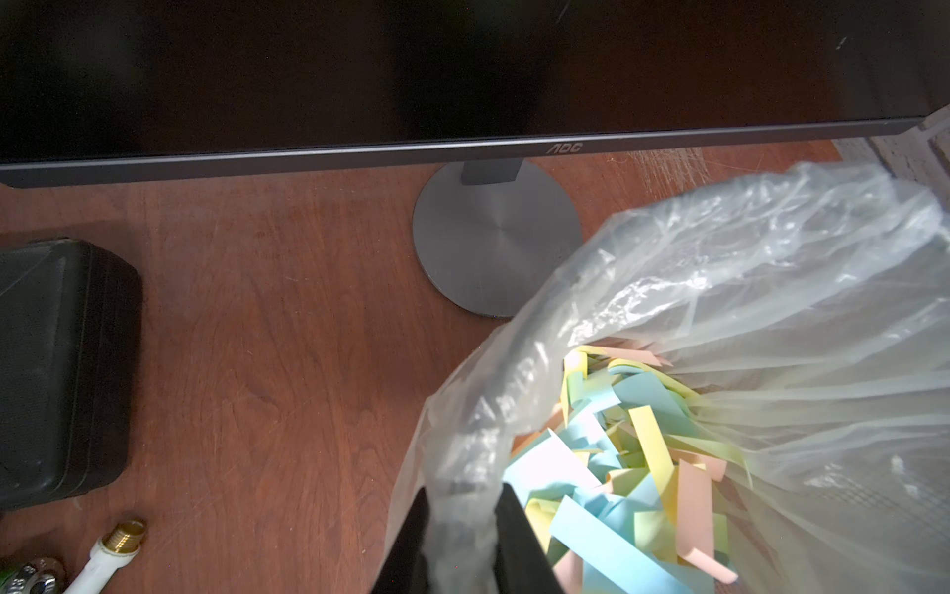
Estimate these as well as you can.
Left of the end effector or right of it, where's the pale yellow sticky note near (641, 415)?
Right, that's it.
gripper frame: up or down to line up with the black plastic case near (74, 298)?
To aim directly at the black plastic case near (74, 298), the end effector must shift, in its own frame, down.
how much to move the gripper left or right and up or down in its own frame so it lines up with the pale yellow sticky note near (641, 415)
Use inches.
It's 3.7 in to the right and 1.8 in down in the gripper's frame.
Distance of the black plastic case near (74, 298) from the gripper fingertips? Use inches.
13.4 in in a straight line.
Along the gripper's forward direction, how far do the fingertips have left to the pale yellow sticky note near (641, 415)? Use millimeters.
Close to 74 mm.
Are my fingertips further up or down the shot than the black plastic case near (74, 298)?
The fingertips are further down in the shot.
